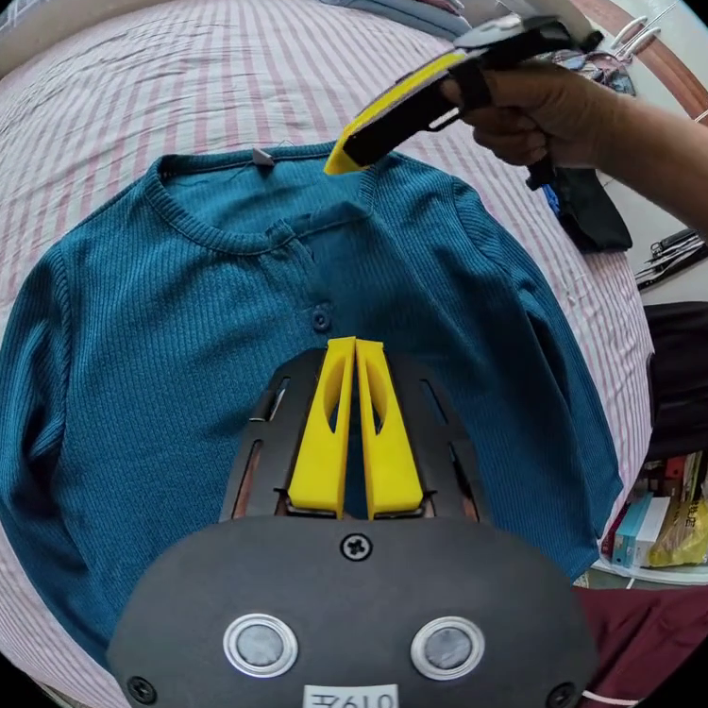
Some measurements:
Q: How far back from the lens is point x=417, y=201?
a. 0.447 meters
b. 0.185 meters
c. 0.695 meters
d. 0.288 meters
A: d
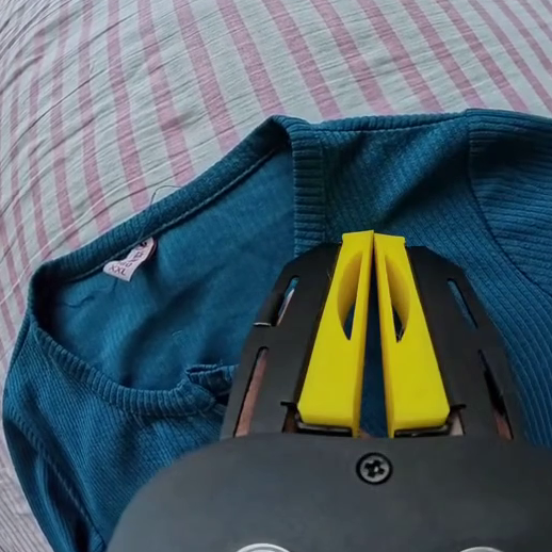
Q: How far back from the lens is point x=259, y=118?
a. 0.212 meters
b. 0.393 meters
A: a
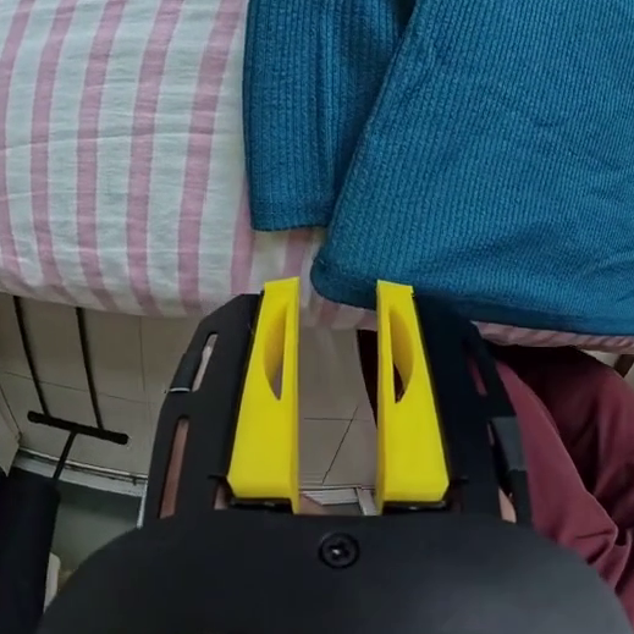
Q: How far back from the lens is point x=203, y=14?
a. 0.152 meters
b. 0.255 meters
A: a
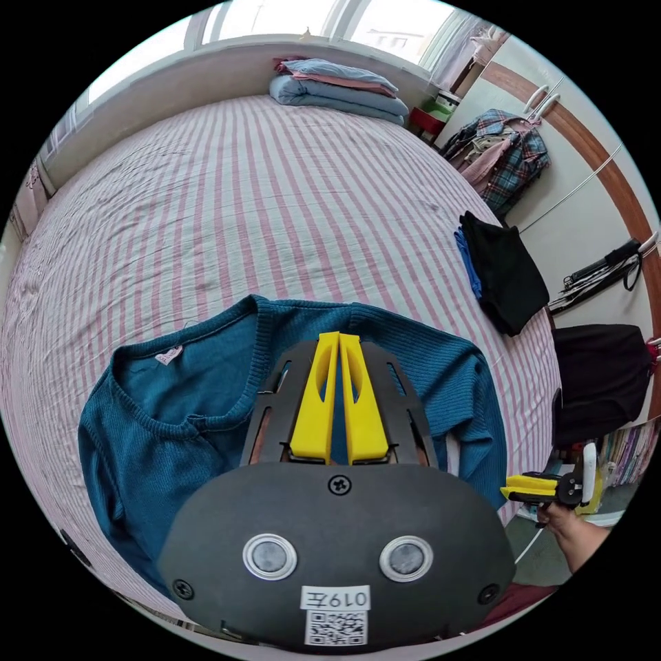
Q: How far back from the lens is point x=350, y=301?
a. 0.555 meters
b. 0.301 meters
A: b
